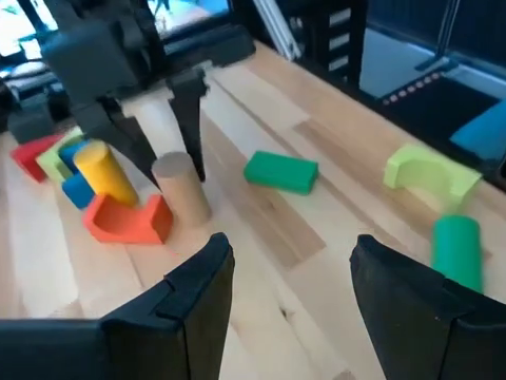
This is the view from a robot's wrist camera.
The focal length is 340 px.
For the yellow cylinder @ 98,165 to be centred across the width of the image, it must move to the right.
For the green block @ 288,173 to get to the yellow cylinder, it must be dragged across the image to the left.
